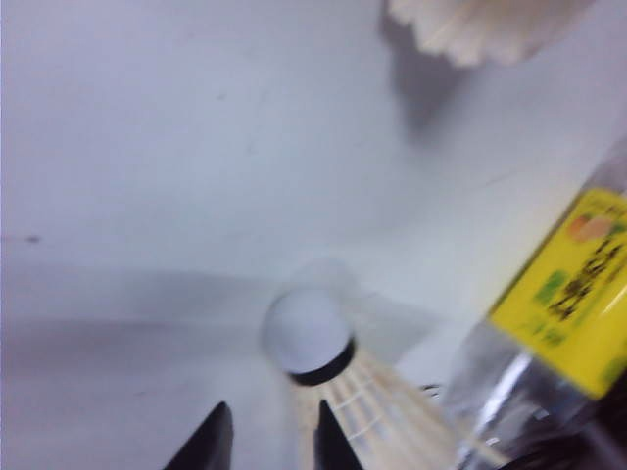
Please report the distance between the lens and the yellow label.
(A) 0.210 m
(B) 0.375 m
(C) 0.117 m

(A) 0.210 m

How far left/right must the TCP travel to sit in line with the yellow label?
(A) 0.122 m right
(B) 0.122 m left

(A) 0.122 m right

